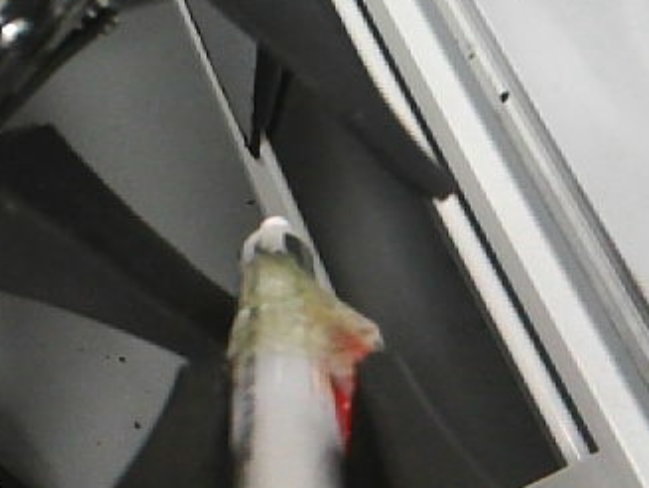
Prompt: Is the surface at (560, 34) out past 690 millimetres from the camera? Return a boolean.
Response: False

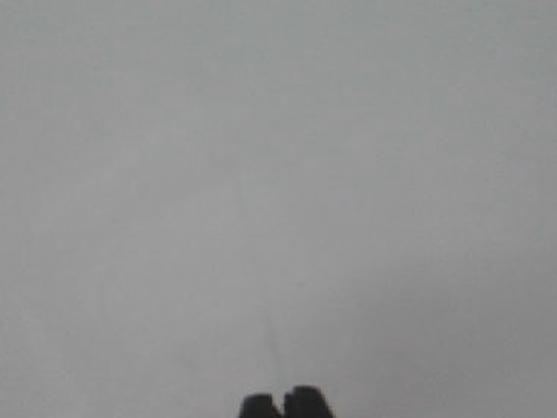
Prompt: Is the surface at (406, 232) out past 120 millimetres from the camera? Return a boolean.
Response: True

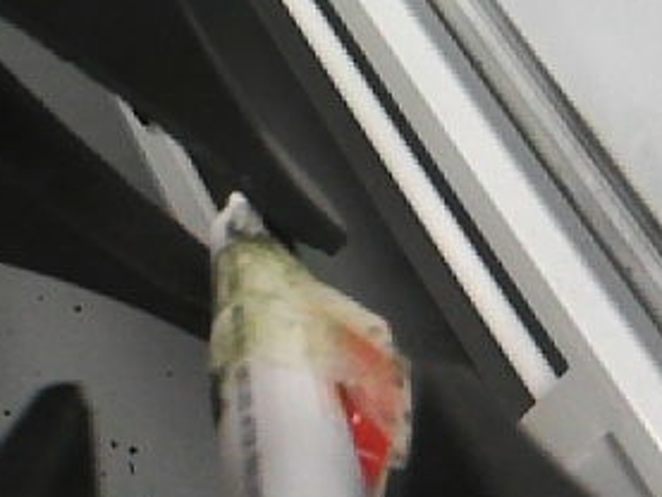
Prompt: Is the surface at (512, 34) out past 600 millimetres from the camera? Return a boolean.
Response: False

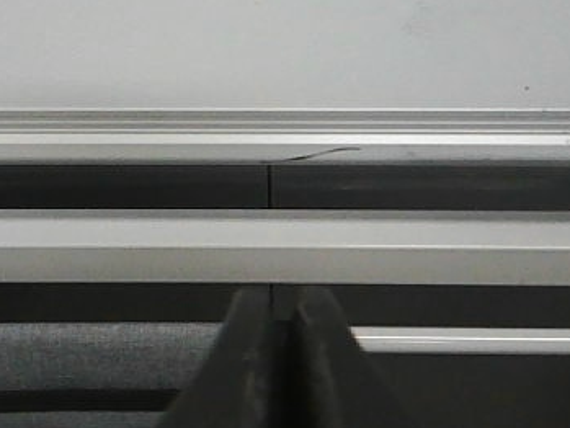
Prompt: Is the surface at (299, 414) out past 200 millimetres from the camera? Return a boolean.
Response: False

